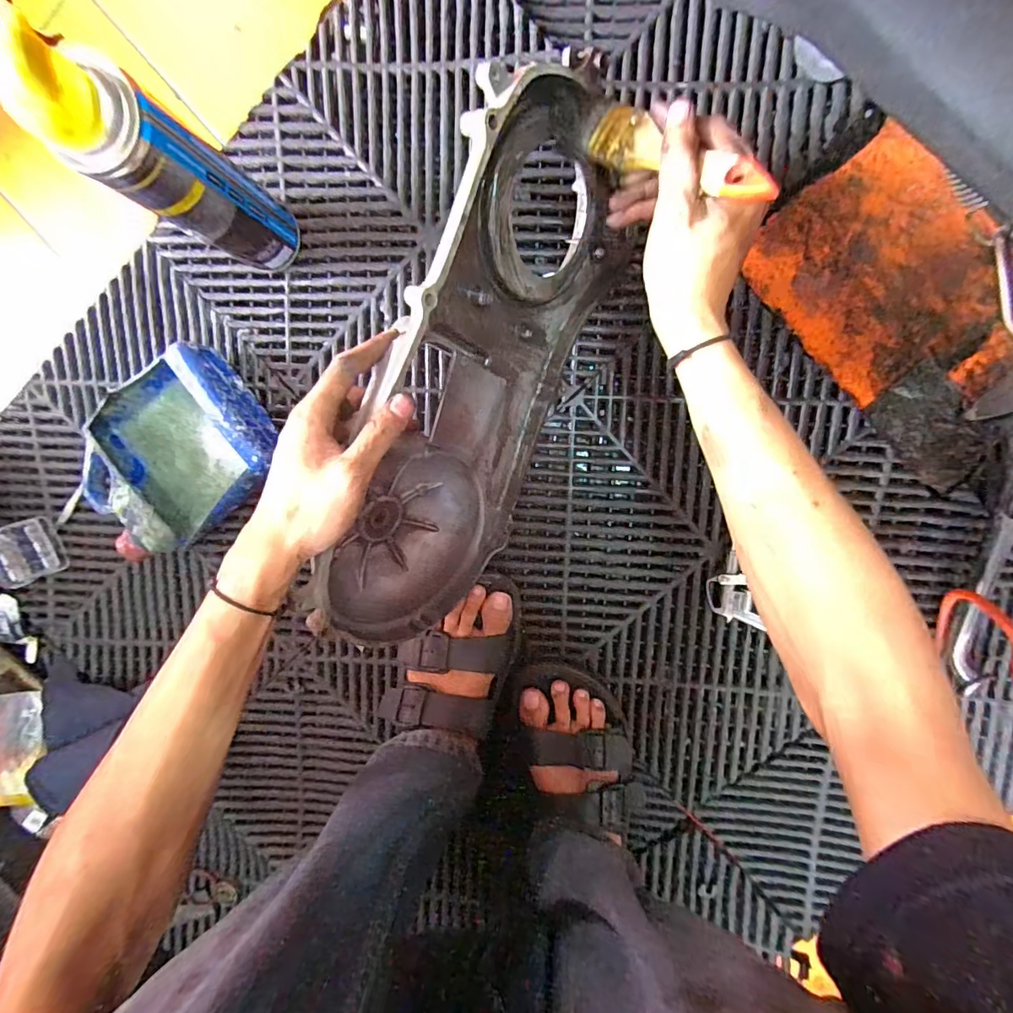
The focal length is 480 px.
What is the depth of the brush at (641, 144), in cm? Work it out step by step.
Edges: (597, 119), (775, 200)
Actual span across the view ≈ 12.4 cm
Span in the image = √((775 - 597)² + (200 - 119)²) = 196 px
Distance from the camera = focal length · actual span / span in the image = 480 · 12.4 / 196 = 30.4 cm
